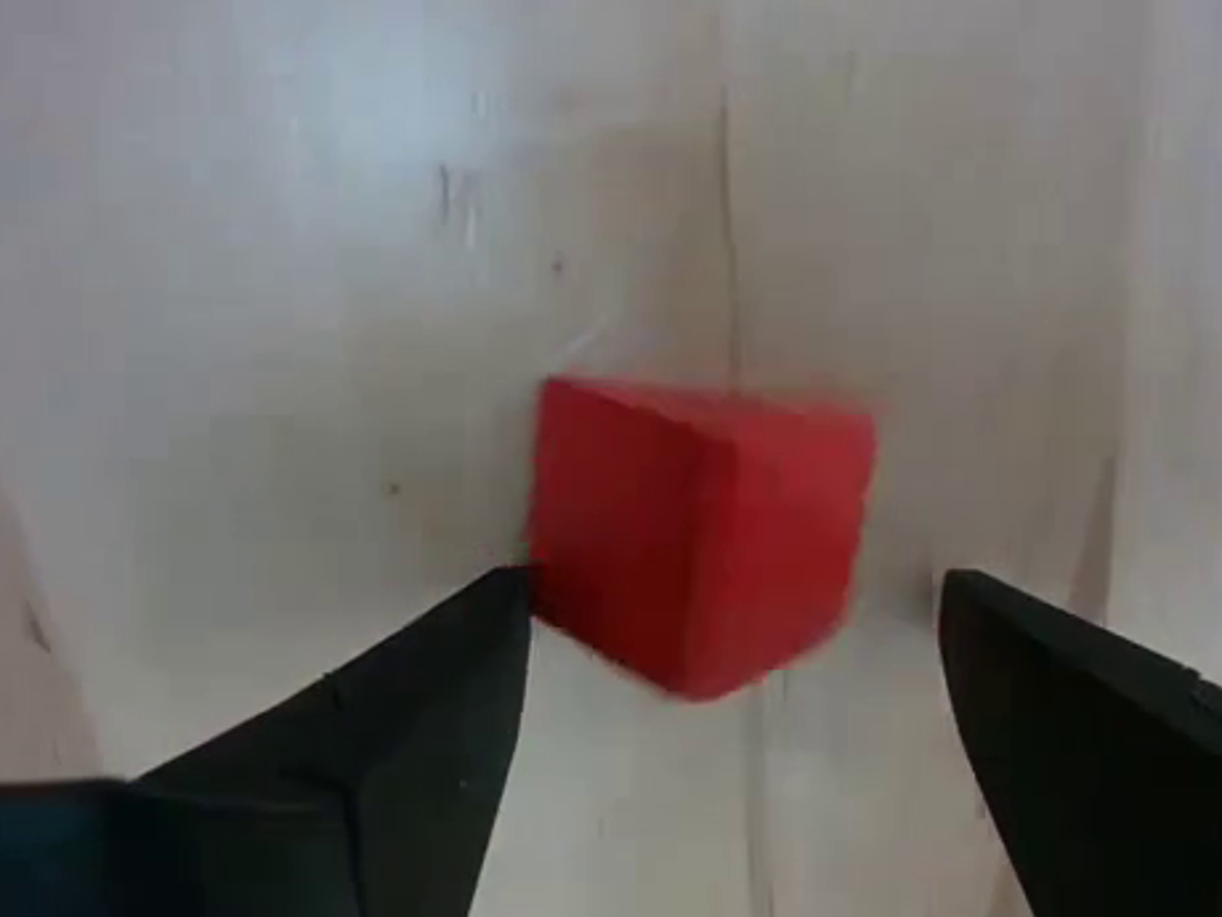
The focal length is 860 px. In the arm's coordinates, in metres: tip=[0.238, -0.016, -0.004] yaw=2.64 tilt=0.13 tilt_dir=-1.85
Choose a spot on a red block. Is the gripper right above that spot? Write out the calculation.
Red block: at (697, 509)
Going straight down, the gripper lands at: (756, 614)
Offset right in the picture: about -0.009 m
Offset up in the picture: about 0.018 m
Picture right, in the arm's axes = (cos(yaw), sin(yaw)) = (cos(2.64), sin(2.64)) = (-0.877, 0.481)
Picture up, in the arm's axes = (-sin(yaw), cos(yaw)) = (-0.481, -0.877)
Move = offset right * picture right + offset up * picture up = -0.009 * (-0.877, 0.481) + 0.018 * (-0.481, -0.877) = (-0.001, -0.020) m
Goal = tip + move = (0.238, -0.016) + (-0.001, -0.020) = (0.237, -0.036) m
Distance to move = sqrt((-0.001)^2 + (-0.020)^2) = 0.02002 m
Lined up (within 0.02 m)? 0.02002 >= 0.02, so no
